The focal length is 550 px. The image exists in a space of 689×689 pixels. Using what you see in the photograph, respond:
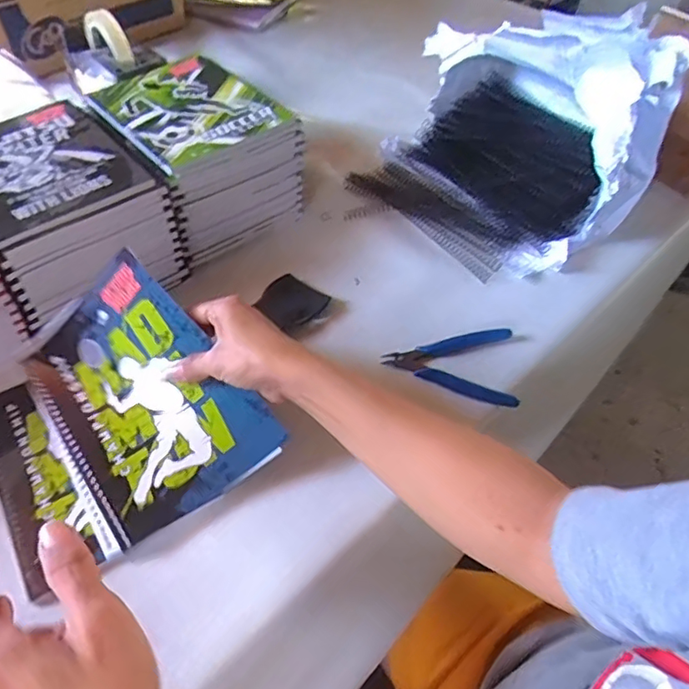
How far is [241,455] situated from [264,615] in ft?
0.383

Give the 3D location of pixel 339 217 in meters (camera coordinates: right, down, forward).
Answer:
(-0.007, -0.148, 0.644)

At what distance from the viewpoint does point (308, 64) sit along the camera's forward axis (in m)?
0.939

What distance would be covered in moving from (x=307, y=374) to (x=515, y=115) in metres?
0.448

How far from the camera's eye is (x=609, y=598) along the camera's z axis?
0.891ft

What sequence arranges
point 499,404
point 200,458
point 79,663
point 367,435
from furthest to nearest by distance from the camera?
point 499,404 > point 200,458 > point 367,435 > point 79,663

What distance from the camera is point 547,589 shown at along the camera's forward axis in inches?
13.27

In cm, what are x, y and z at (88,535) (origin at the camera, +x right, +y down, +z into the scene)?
(-18.7, 14.0, 39.1)

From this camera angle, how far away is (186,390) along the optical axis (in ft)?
1.438

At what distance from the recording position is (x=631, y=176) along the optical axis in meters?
0.576

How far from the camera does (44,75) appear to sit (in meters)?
0.844

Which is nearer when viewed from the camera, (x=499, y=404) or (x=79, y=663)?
(x=79, y=663)

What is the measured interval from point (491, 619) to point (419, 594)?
11.5 cm

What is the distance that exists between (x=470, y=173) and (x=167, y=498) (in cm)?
49.2

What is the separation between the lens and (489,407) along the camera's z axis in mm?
481

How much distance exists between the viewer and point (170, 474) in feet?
1.371

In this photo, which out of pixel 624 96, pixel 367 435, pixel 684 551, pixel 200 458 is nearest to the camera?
pixel 684 551

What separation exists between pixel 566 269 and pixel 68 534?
513 millimetres

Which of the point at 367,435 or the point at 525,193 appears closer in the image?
the point at 367,435

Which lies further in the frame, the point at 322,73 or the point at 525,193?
the point at 322,73

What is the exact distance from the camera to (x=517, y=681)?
1.360ft

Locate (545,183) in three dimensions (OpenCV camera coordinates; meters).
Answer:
(0.224, -0.179, 0.619)

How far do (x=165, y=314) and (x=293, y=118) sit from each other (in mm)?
271
